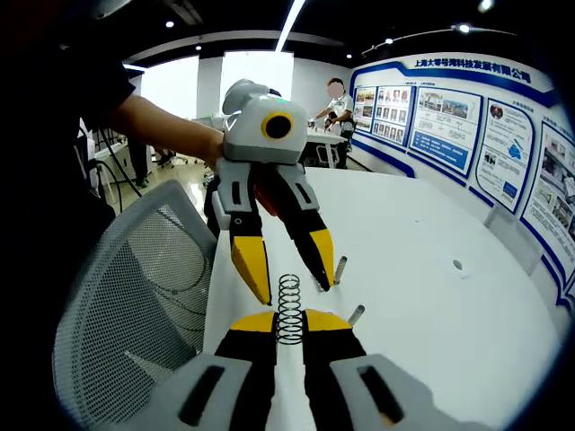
Answer this for the image: pixel 431,111 closer to the camera than pixel 349,87? Reply YES or NO.
YES.
Could you tell me how far apart pixel 369,312 and pixel 296,181 really are?
Approx. 24.0 cm.
So how far away from us is pixel 307,102 in this picture?
Approx. 400.5 cm.
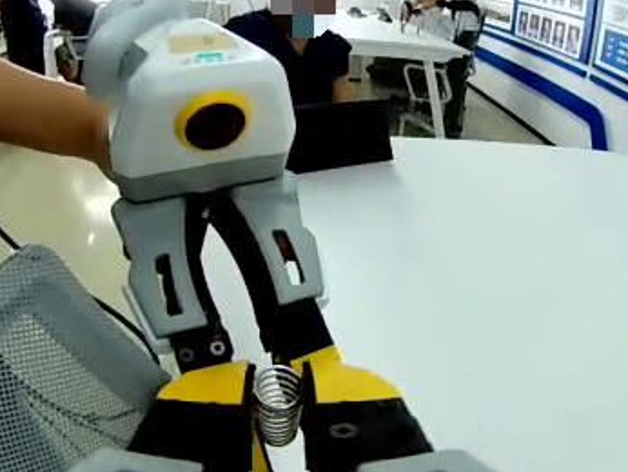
Answer this for the image: pixel 285,422 closer to the camera than pixel 258,198? Reply YES or NO.
YES.
Could you tell me how far apart pixel 193,40 and pixel 258,198 really are?
Approx. 7.6 cm.
So how far away from us is pixel 532,157 in this picture?
Approx. 72.5 cm.
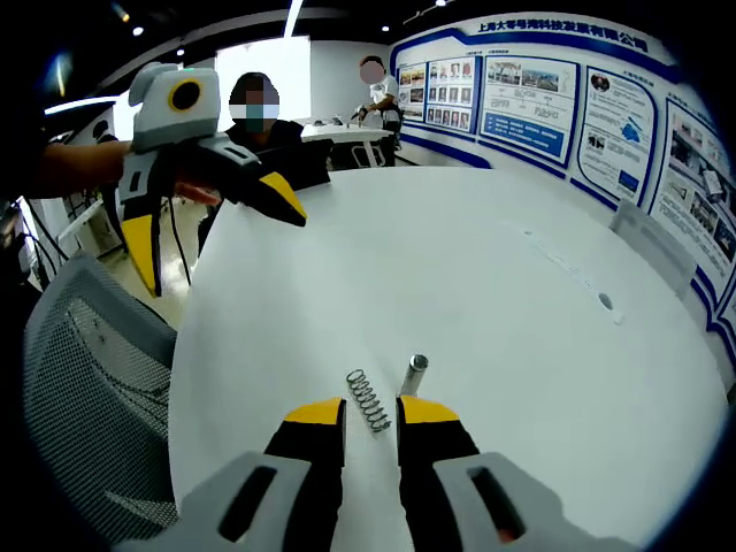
Answer this for the image: pixel 247,209 closer to the camera than the wall posters seen at 541,114? Reply YES or NO.
YES.
Could you tell me how far apart pixel 462,390 and the wall posters seen at 541,114 really are?
Approx. 252.8 cm.
So how far away from us is pixel 409,322 in this picture?
Approx. 23.9 cm.
